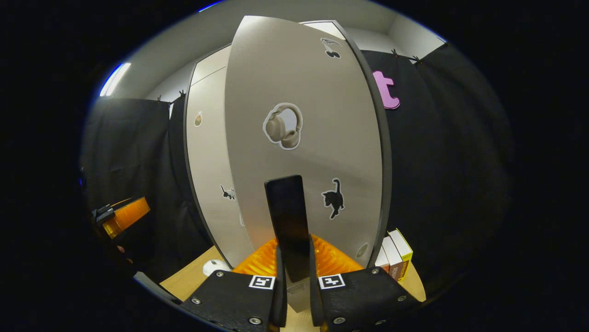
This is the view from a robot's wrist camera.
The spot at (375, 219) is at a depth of 15.0 cm.
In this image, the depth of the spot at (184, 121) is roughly 14.5 cm.
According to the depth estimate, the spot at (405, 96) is 30.0 cm from the camera.
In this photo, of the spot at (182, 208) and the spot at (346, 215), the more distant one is the spot at (182, 208).
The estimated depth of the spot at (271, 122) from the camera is 10.5 cm.
